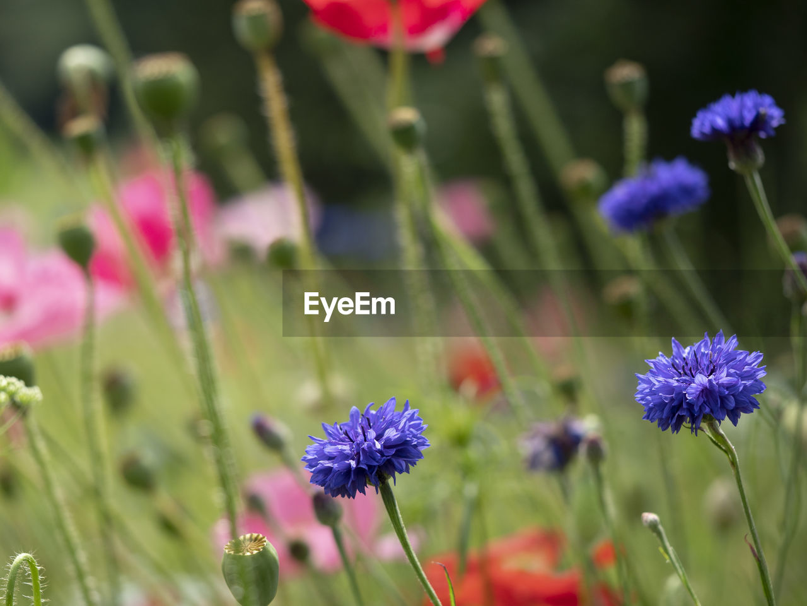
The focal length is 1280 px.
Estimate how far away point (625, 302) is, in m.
0.46
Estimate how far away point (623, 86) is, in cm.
46.6
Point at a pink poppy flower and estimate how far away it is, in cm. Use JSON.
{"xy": [307, 524], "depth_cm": 49.0}
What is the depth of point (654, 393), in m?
0.30
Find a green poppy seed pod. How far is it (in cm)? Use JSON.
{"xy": [166, 86], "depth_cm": 36.9}
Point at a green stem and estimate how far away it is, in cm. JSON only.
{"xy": [203, 346], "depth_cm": 34.4}
